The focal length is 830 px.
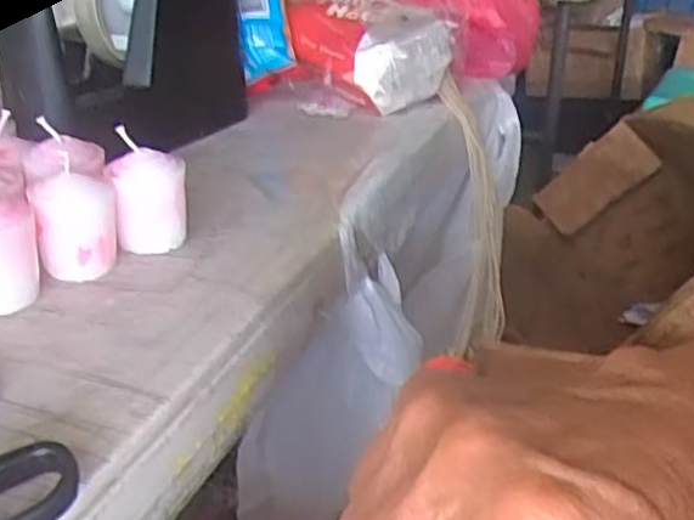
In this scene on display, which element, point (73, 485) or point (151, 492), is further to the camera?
point (151, 492)

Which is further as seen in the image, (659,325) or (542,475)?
(659,325)

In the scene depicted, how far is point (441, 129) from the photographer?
62.8 cm

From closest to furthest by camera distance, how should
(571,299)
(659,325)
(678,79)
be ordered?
(659,325), (571,299), (678,79)

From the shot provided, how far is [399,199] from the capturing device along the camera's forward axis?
1.665 feet

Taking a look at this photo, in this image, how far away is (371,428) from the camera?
1.884ft

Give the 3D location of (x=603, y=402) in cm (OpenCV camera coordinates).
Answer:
(7.0, 3.9, 23.1)

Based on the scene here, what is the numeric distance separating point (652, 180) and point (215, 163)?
75.6 cm

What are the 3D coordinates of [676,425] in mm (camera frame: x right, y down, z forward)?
(88, 44, 226)

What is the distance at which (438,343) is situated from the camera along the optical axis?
0.65 m

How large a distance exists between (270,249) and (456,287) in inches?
10.32

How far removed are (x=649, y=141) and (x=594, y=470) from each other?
3.069ft

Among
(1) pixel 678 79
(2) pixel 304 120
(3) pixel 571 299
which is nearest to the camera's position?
(2) pixel 304 120

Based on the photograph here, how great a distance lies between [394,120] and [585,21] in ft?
5.90

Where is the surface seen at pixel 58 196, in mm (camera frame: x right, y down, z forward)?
(-129, -29, 365)

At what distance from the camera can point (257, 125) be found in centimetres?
59.3

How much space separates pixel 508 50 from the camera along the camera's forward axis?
2.330 feet

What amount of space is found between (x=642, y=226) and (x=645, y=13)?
159.8cm

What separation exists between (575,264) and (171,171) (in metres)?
0.87

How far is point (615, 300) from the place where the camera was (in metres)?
1.25

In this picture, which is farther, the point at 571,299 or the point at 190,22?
the point at 571,299

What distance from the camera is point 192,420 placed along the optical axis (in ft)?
1.01

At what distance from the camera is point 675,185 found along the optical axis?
112.8 cm
